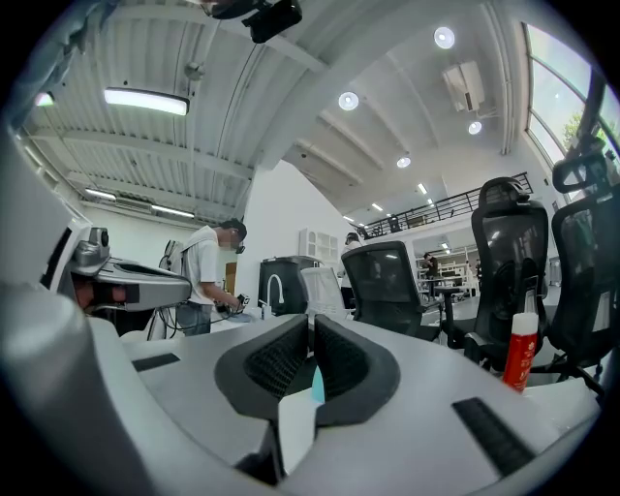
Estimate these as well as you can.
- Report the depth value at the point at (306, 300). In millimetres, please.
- 1369 millimetres
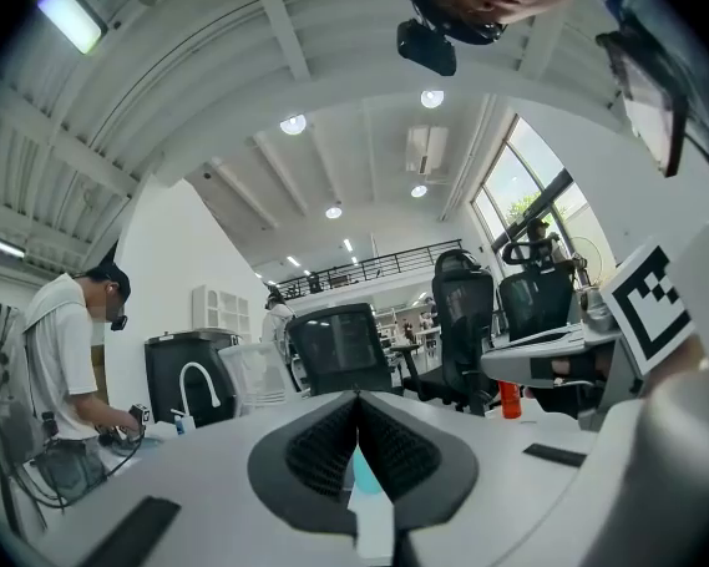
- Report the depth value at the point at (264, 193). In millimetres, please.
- 5499 millimetres
